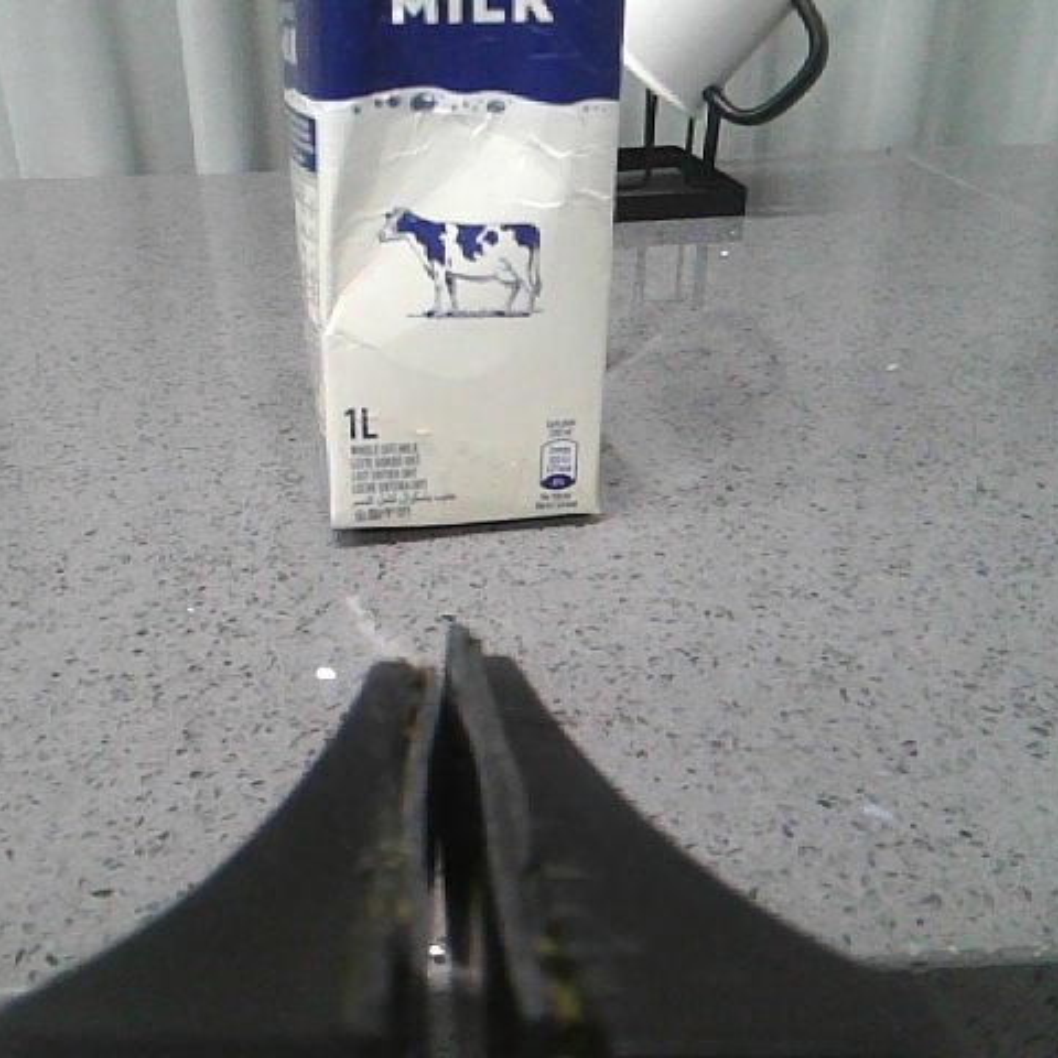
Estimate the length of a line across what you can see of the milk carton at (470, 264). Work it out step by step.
Physical size ≈ 7.4 cm
Endpoints: (303, 264), (609, 264)
Size in pixels = 609 − 303 = 306 px
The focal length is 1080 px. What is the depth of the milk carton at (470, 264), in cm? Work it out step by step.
Depth = focal length × physical size ÷ size in pixels = 1080 × 7.4 ÷ 306 = 26.1 cm
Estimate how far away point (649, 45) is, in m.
0.52
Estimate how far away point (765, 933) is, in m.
0.07
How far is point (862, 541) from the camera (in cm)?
28.3
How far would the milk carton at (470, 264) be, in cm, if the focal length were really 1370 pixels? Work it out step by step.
Depth = focal length × physical size ÷ size in pixels = 1370 × 7.4 ÷ 306 = 33.1 cm
